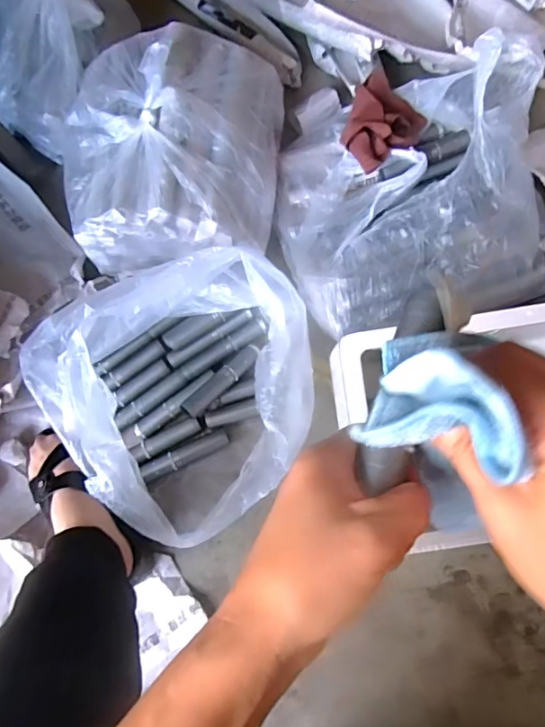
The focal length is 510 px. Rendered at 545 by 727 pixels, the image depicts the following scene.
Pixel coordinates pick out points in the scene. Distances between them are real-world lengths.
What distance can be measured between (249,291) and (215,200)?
12.4 cm

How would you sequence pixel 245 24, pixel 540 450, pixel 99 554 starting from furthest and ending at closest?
pixel 245 24
pixel 99 554
pixel 540 450

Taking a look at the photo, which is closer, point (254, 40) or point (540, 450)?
point (540, 450)

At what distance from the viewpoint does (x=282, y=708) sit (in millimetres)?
639

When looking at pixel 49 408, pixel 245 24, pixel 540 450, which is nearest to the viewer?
pixel 540 450

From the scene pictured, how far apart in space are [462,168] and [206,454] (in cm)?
50.5

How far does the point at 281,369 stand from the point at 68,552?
0.313m

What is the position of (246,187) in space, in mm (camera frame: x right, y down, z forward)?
(-34, -233, 677)

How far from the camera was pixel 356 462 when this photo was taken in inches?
9.70

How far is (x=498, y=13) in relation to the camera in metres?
0.728

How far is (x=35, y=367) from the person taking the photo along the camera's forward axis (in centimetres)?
64.3

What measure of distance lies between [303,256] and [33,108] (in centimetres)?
43.0

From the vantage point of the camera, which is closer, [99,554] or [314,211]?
[99,554]

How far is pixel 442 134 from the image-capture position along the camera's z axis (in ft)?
2.375

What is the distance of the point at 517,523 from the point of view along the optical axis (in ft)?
0.663

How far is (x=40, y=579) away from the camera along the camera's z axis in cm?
48.2

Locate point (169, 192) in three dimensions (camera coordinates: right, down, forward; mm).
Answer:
(-127, -211, 630)

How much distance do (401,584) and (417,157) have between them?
561 mm

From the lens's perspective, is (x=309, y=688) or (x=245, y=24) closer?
(x=309, y=688)

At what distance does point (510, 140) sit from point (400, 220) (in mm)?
171

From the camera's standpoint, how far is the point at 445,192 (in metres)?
0.660

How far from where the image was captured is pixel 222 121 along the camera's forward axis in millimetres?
664

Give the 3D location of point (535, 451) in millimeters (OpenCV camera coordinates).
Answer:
(101, 34, 195)
